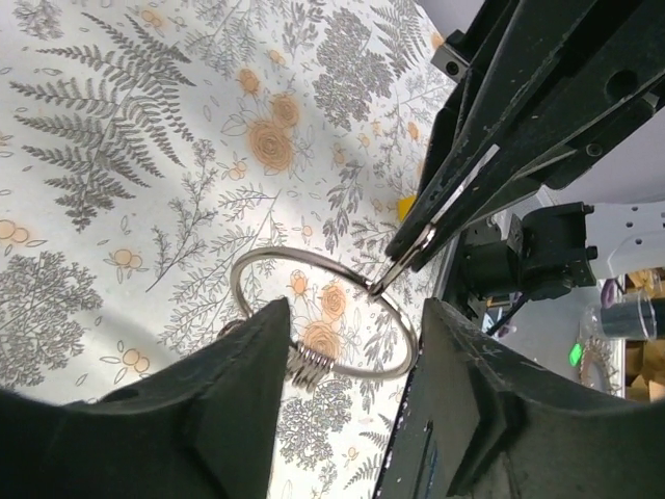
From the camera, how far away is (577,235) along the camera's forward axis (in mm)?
417

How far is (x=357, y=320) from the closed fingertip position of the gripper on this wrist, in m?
0.257

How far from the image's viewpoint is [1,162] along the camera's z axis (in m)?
0.253

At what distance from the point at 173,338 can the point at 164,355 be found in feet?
0.037

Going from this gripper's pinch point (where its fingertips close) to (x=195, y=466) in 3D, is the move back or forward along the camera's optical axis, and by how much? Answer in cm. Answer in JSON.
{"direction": "back", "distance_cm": 8.4}

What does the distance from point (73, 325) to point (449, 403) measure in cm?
23.3

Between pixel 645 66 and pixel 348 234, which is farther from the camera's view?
pixel 348 234

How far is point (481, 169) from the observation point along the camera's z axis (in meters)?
0.135

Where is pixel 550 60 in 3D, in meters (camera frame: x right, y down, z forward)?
(0.062, -0.054, 0.122)

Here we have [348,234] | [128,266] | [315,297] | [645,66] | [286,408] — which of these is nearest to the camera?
[645,66]

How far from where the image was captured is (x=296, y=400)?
34.2 cm

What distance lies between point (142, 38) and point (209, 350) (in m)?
0.302

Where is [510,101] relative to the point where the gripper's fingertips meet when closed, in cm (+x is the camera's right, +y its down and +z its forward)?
(4.3, -6.3, -2.2)

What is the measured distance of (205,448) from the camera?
0.222 ft

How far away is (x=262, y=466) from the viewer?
0.344 feet

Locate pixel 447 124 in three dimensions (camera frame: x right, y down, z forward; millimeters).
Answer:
(47, -51, 180)

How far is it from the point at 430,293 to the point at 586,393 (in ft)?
1.374

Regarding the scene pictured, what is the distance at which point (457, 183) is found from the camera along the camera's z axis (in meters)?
0.133

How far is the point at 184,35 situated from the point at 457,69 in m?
0.245

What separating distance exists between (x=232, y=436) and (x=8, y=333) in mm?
217

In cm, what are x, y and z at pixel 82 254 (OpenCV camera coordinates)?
(-14.5, 0.3, 26.9)

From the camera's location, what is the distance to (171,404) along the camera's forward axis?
0.206 ft

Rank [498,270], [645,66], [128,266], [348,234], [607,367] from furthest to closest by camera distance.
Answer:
[607,367], [498,270], [348,234], [128,266], [645,66]

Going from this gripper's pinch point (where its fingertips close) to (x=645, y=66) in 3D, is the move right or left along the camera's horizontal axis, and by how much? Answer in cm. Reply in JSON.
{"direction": "right", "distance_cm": 7.6}

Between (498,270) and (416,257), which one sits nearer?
(416,257)

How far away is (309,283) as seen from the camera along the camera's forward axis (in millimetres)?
374
